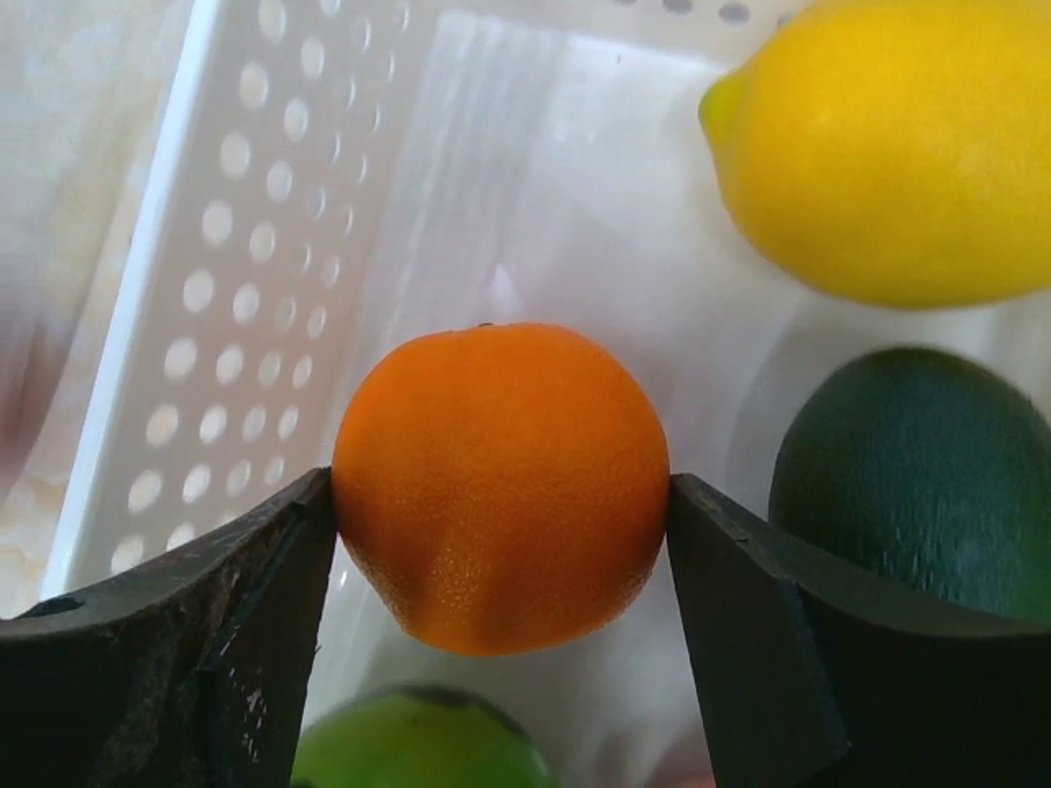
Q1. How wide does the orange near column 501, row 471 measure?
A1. Approximately 68mm.

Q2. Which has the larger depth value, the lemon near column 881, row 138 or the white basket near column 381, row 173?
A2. The white basket, it's more distant.

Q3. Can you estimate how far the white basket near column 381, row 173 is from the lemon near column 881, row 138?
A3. It comes to 131mm.

